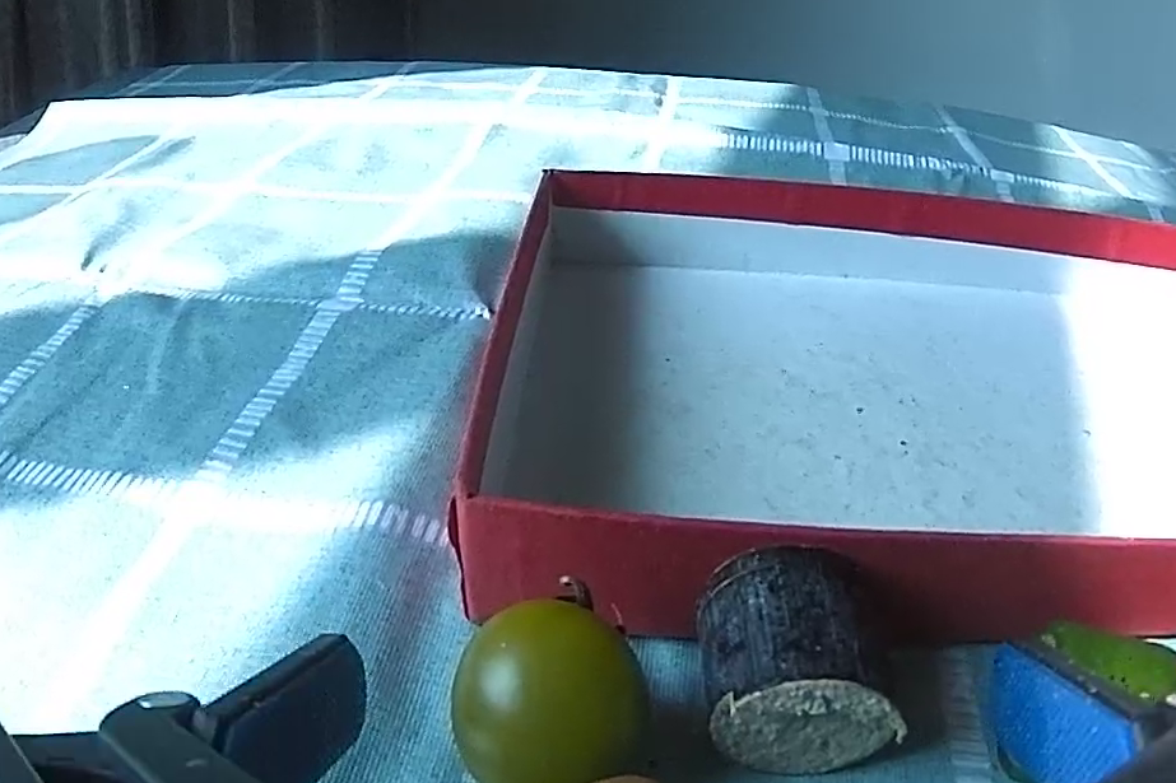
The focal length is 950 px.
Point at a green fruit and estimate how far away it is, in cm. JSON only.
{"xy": [547, 688], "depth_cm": 14.3}
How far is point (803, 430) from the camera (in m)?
0.26
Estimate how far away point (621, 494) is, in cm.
22.8
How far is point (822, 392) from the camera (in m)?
0.27
